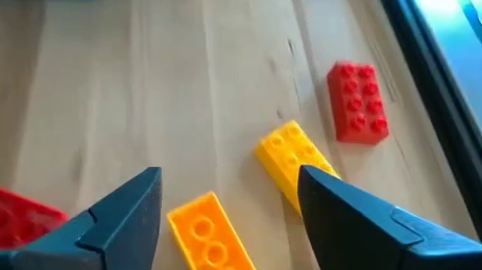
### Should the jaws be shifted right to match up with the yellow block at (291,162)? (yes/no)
Yes.

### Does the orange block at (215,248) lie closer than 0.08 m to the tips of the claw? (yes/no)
No.

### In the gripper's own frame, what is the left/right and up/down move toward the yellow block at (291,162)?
Right 0.049 m and down 0.049 m.

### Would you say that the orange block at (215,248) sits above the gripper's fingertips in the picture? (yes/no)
No.

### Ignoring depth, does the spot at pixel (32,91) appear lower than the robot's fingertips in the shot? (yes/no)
No.

